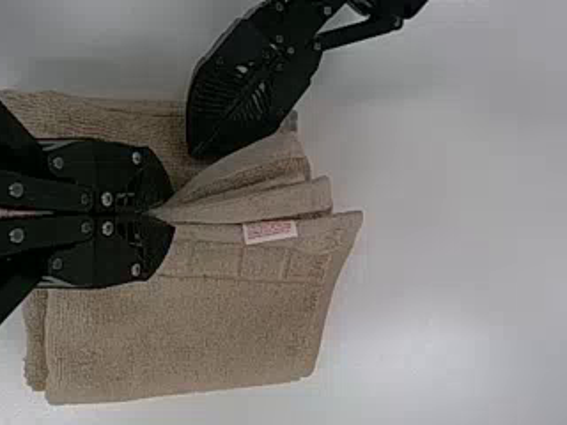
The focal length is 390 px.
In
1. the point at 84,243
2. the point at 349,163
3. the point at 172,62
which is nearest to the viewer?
the point at 84,243

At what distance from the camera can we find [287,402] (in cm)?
33.5

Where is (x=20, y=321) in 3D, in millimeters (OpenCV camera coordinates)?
(-180, 75, 271)

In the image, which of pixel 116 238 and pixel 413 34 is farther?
pixel 413 34

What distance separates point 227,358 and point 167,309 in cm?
5.8

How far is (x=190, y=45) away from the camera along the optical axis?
0.253 metres

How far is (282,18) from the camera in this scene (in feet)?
0.652

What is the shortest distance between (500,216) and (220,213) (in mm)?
267

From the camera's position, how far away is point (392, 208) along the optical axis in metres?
0.313

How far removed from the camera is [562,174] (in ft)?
1.128

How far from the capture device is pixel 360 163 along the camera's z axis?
298 millimetres

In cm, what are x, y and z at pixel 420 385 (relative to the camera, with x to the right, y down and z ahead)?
(13.3, 16.7, 36.4)

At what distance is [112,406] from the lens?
11.84 inches

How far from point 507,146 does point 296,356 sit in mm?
251

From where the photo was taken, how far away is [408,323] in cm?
34.4

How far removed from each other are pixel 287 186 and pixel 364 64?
125 millimetres

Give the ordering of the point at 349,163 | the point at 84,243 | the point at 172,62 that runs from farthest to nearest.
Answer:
the point at 349,163
the point at 172,62
the point at 84,243

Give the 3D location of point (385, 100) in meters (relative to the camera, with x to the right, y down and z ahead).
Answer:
(0.078, -0.086, 0.290)

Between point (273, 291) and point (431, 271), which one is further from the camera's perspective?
point (431, 271)

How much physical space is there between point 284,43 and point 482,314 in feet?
1.022

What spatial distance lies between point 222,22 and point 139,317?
200 mm

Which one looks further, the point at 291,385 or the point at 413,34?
the point at 291,385

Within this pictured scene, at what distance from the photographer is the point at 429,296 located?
13.47 inches
